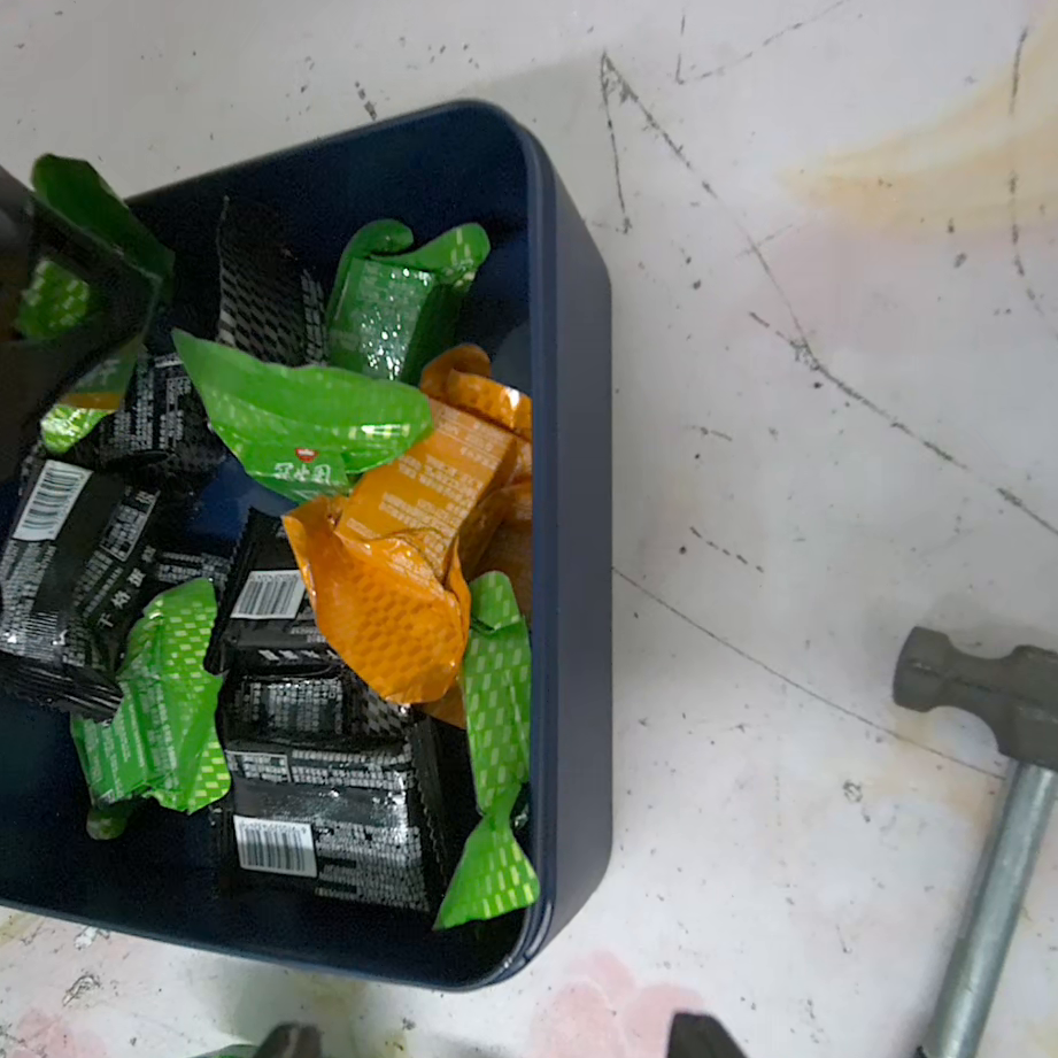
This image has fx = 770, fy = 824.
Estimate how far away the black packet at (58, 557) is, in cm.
21.5
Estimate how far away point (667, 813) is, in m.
0.207
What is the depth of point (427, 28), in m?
0.246
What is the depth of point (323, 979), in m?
0.246
